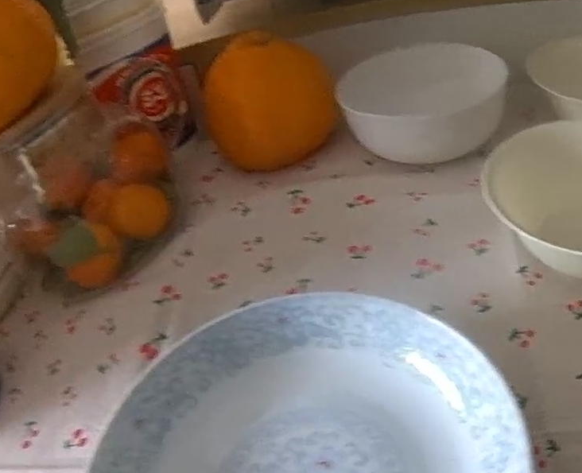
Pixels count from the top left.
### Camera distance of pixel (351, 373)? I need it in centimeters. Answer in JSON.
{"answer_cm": 26}

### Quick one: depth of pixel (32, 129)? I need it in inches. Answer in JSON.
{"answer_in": 13}

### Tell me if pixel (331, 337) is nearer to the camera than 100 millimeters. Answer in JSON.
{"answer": false}

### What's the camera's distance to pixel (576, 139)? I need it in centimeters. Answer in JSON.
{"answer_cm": 31}

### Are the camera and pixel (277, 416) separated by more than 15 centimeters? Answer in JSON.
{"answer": true}

